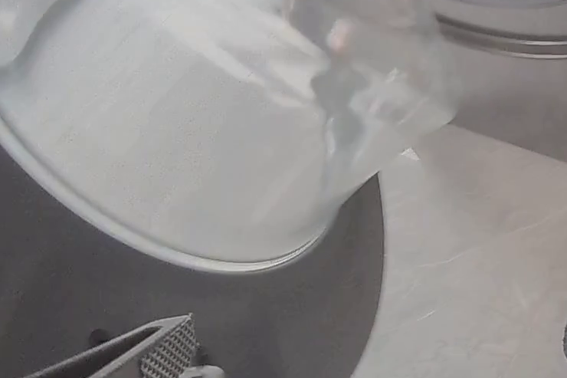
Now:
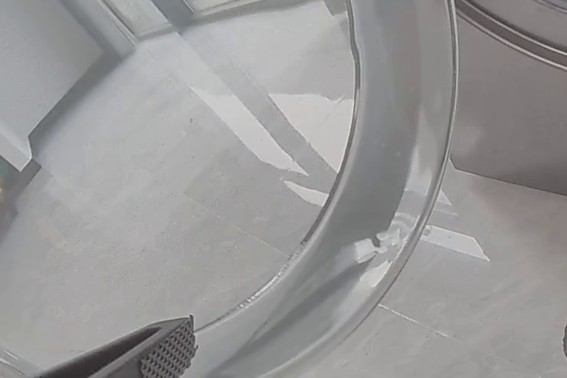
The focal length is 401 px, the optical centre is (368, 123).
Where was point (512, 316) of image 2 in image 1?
[398, 220]
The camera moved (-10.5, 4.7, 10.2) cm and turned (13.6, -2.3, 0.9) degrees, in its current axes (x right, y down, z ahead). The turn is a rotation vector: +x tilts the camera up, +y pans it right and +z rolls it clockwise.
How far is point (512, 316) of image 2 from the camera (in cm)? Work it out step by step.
Match in image 1: (398, 220)
Lens distortion: too large to triangulate
Depth by eye ≈ 45.3 cm
